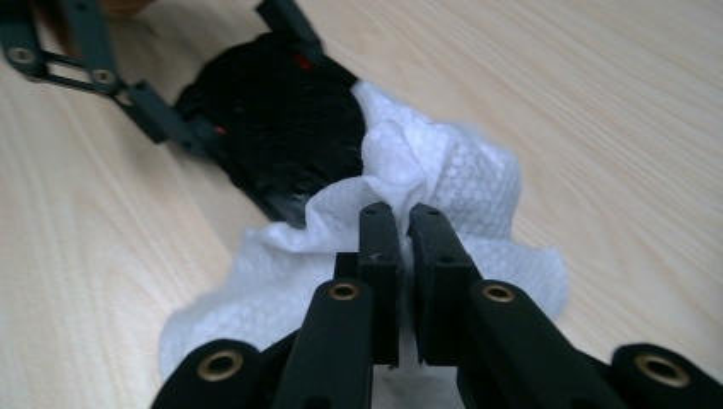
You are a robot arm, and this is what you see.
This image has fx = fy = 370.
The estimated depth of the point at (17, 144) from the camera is 17.2 centimeters.
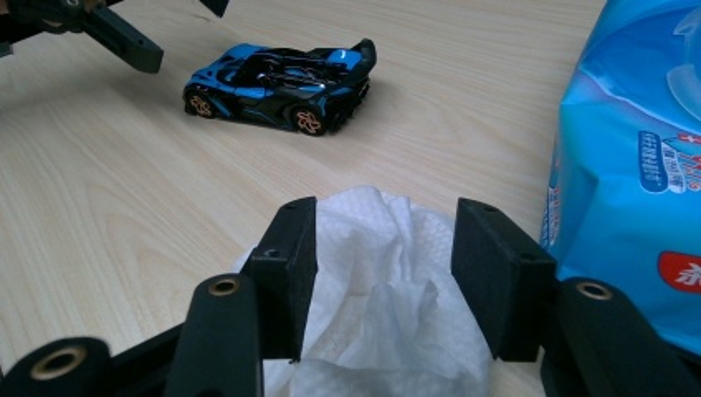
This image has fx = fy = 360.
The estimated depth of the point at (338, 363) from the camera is 13.0 centimeters.
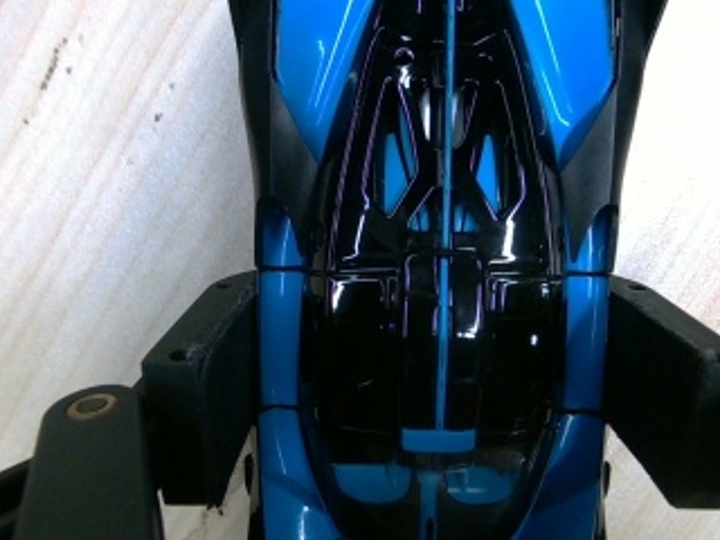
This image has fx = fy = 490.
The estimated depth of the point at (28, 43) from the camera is 11.3 centimeters.
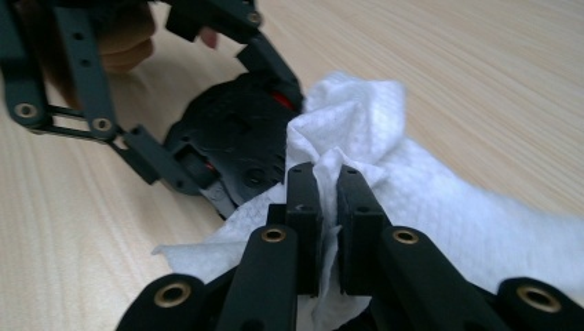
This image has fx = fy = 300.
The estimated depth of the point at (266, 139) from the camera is 14.1 centimeters.
